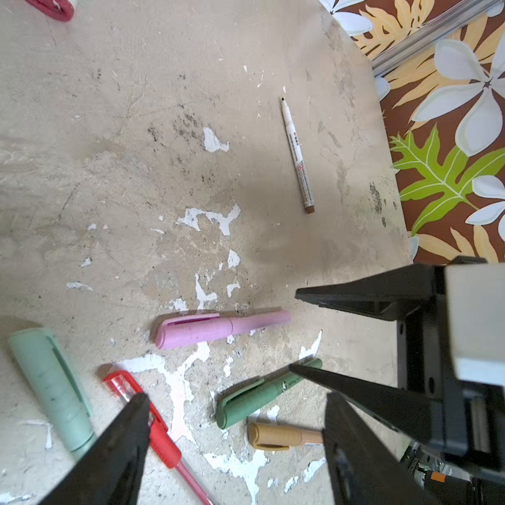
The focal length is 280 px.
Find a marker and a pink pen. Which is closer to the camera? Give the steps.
Marker: at (285, 109), depth ~ 33.3 cm
Pink pen: at (184, 330), depth ~ 18.3 cm
Comparison: 18.3 < 33.3
Answer: pink pen
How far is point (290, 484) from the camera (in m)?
0.240
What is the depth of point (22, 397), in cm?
13.0
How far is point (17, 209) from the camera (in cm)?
14.0
